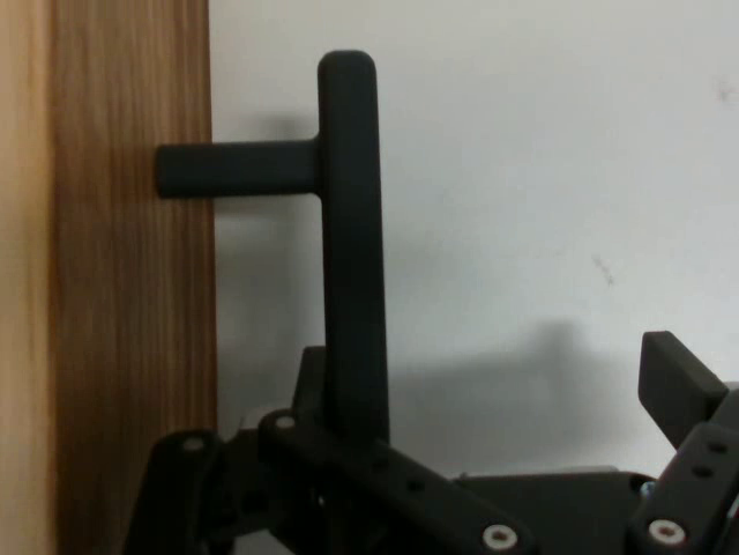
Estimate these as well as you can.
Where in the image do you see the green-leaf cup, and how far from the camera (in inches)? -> No green-leaf cup visible
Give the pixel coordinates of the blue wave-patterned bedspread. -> Not in the image
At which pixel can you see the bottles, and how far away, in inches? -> Not in frame
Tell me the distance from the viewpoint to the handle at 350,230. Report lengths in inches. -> 6.1 inches
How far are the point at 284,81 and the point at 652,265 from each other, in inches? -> 5.0 inches
